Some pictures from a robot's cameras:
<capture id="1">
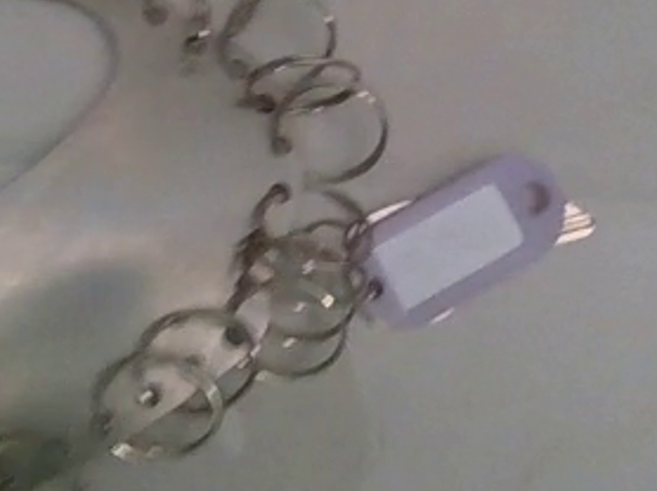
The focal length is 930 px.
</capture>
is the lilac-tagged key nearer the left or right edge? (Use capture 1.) Right.
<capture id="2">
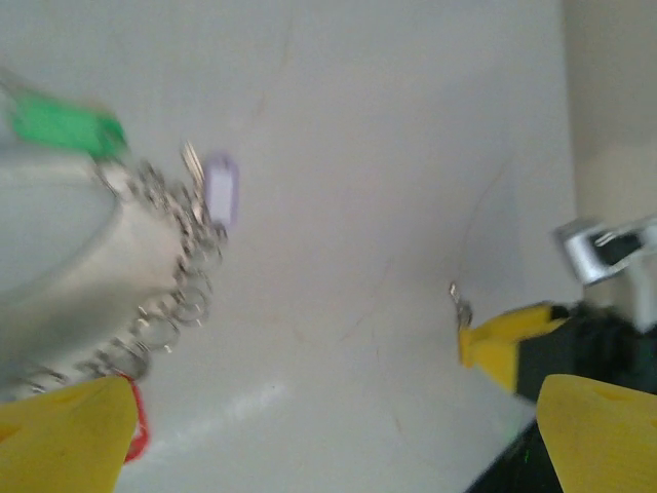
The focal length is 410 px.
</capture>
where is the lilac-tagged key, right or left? Left.
